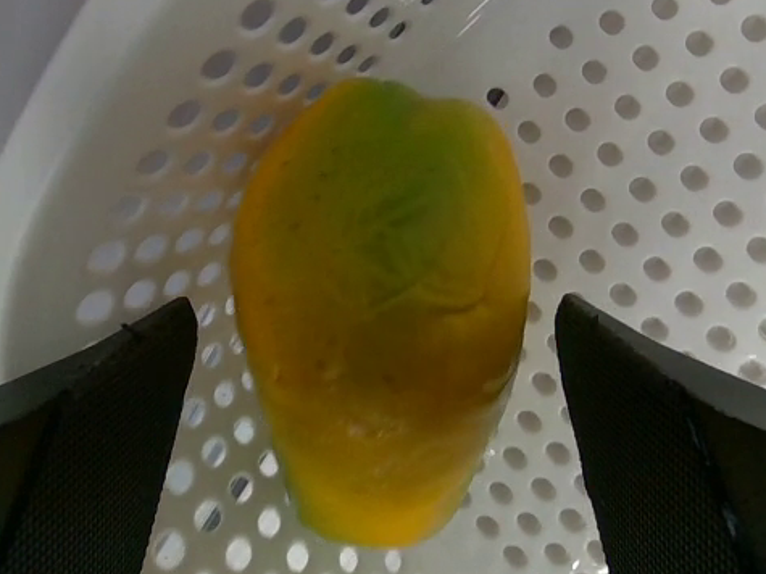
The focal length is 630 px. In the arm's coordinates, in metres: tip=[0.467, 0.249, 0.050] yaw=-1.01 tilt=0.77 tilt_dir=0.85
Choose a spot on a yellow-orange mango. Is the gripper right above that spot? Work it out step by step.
Yellow-orange mango: at (384, 303)
Where the gripper would land: (373, 310)
Offset right in the image ~ 0.011 m
Offset up in the image ~ 0.011 m
Image right, in the arm's axes = (cos(yaw), sin(yaw)) = (cos(-1.01), sin(-1.01)) = (0.532, -0.847)
Image up, in the arm's axes = (-sin(yaw), cos(yaw)) = (0.847, 0.532)
Move = offset right * image right + offset up * image up = 0.011 * (0.532, -0.847) + 0.011 * (0.847, 0.532) = (0.015, -0.003) m
New position = tip + move = (0.467, 0.249) + (0.015, -0.003) = (0.482, 0.246) m
Distance to move = sqrt(0.015**2 + (-0.003)**2) = 0.015 m
Lined up (within 0.02 m)? 0.015 < 0.02, so yes
